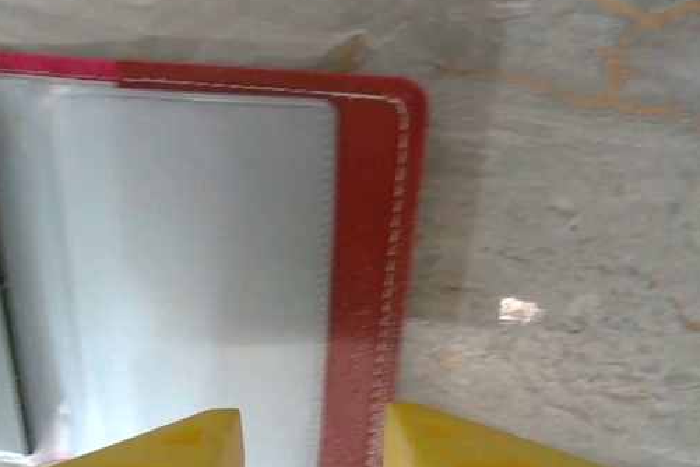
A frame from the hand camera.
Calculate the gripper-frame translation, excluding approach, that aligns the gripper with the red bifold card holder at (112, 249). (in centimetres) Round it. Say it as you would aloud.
left four centimetres / up two centimetres
